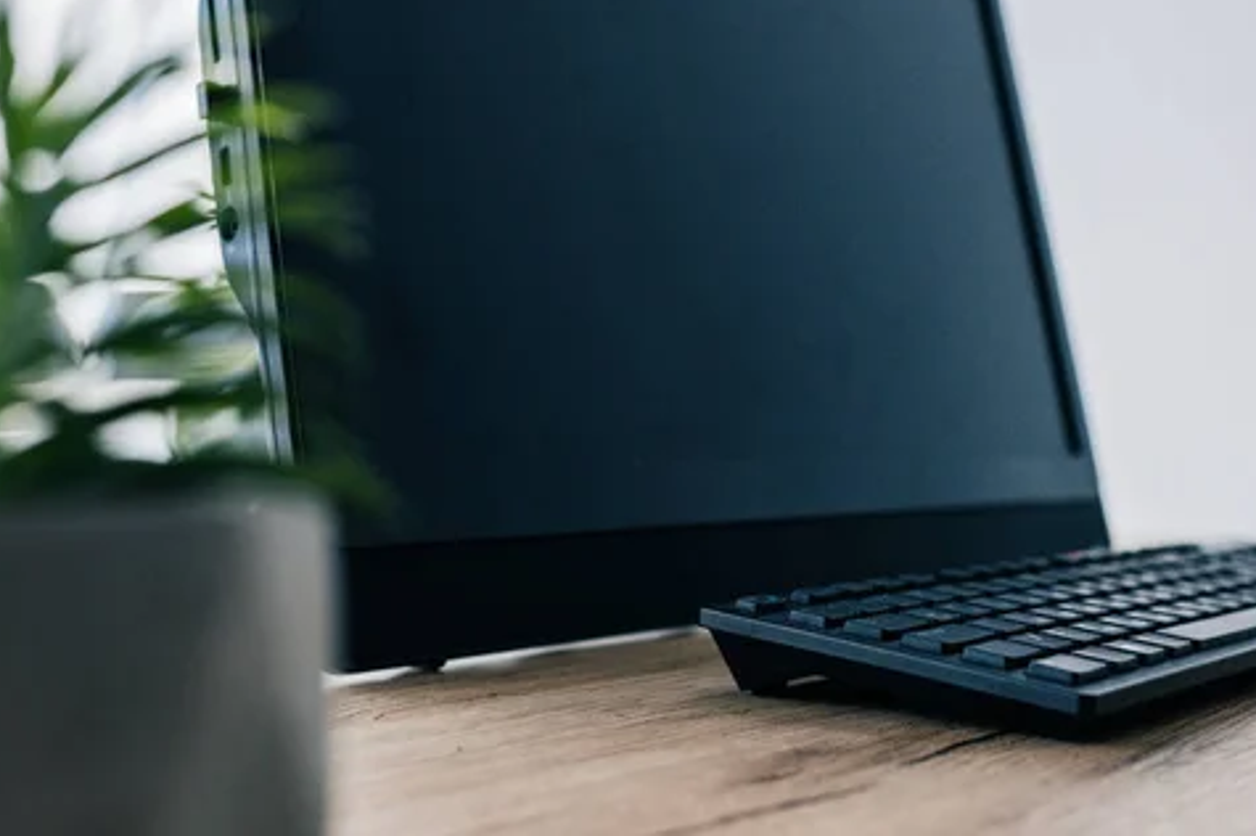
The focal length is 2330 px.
Input: What's the distance from my viewpoint to the green plant leaf at pixel [99, 109] (inches)?
Output: 20.1 inches, roughly.
Input: If I drew a straight line from the spacebar key at pixel [1241, 623] to the green plant leaf at pixel [99, 109], how long would it be (inches)?
Output: 19.6 inches
